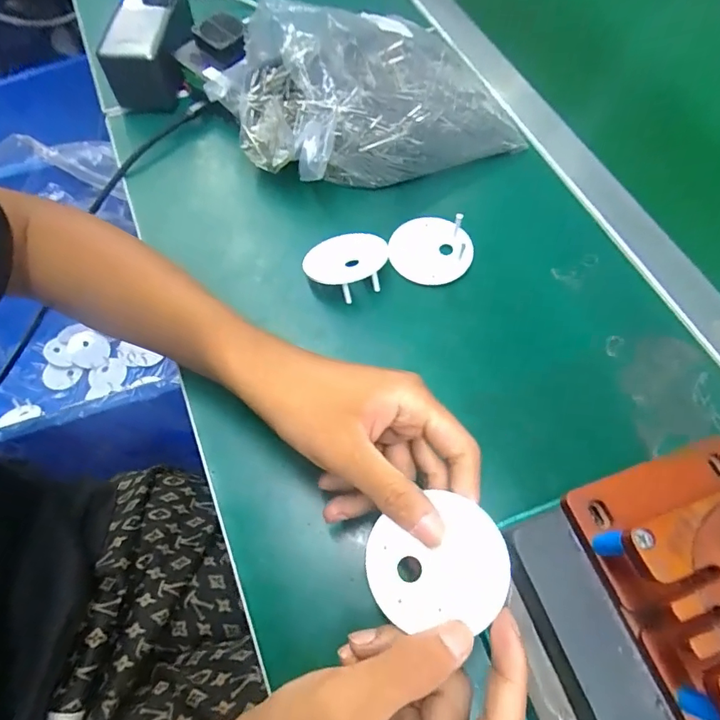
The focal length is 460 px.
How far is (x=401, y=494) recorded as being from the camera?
210 mm

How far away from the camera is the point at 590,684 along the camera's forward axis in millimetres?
195

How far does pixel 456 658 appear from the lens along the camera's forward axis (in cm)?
18.3

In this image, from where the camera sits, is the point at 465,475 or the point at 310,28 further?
the point at 310,28

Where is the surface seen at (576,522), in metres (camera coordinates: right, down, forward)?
(0.100, 0.075, 0.214)

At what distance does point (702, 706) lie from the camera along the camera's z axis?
176mm

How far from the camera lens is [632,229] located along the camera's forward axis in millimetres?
380

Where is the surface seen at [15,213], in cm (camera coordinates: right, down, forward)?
(-23.0, -9.7, 30.4)

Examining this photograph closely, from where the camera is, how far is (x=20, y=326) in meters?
0.737

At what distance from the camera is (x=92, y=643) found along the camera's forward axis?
0.330m

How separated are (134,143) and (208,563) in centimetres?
38.6

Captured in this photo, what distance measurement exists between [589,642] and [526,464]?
0.117 metres

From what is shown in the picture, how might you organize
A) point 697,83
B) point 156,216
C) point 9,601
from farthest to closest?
point 697,83, point 156,216, point 9,601

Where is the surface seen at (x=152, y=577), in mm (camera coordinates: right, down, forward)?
(-173, 181, 376)

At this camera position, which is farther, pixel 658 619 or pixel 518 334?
pixel 518 334

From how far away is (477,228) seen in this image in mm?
383

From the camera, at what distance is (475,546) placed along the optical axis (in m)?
0.210

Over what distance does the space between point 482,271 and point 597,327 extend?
9.3cm

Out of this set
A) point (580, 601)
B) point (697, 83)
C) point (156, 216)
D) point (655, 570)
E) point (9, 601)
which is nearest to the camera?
point (655, 570)

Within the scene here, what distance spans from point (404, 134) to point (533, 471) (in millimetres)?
266

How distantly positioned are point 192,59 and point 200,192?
0.121 metres

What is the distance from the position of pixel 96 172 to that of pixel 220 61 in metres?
0.325

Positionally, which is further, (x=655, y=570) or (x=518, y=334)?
(x=518, y=334)
